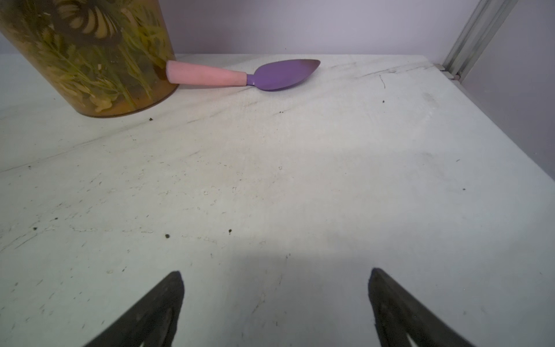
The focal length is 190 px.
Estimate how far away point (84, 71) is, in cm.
20.6
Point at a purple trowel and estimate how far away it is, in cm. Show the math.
Location: (278, 75)
Opposite edges: (167, 76), (310, 74)
Apparent size = √((310 - 167)² + (76 - 74)²) = 143 px
Physical size ≈ 19.4 cm
Depth = focal length × physical size / apparent size = 190 × 19.4 / 143 = 25.8 cm
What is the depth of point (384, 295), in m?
0.08
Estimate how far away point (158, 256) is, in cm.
14.3
